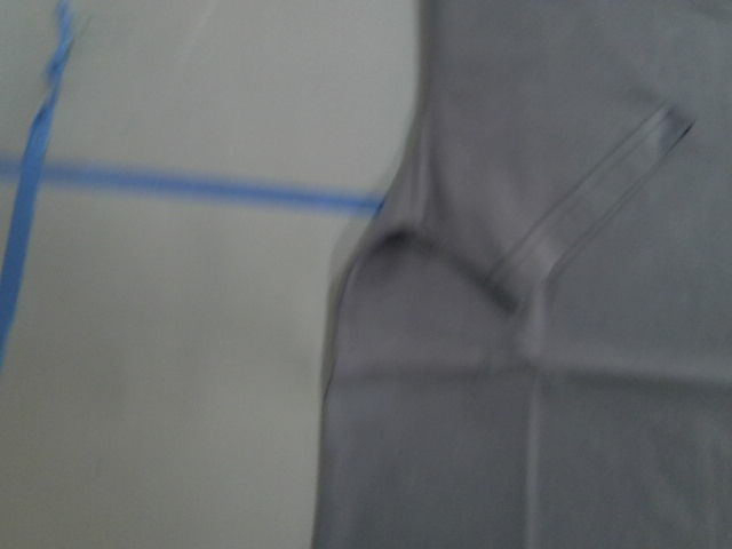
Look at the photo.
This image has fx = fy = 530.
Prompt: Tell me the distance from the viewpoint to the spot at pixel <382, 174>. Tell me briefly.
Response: It's roughly 29.0 centimeters from the lens.

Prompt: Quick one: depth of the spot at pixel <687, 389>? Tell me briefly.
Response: 29.5 centimeters from the camera.

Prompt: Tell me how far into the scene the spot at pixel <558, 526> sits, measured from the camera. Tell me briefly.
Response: 26.8 centimeters, roughly.

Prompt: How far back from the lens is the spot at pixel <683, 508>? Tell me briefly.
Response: The spot at pixel <683, 508> sits about 28.1 centimeters away.

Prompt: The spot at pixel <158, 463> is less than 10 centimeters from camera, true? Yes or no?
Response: no

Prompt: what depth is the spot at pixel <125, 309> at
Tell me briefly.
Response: Close to 25.4 centimeters.

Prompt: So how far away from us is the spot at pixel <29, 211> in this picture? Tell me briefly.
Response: 25.5 centimeters from the camera.

